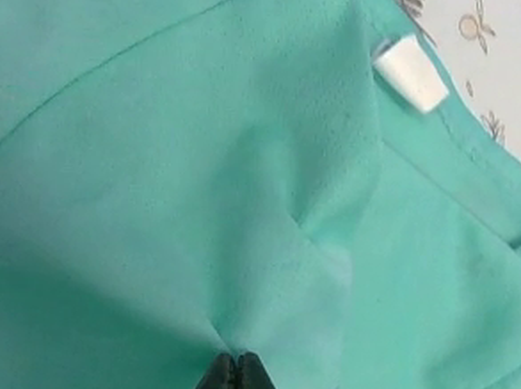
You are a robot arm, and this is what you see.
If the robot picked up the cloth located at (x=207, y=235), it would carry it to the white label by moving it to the right in the frame.
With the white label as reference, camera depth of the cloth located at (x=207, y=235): closer.
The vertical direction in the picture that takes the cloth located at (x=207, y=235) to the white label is up.
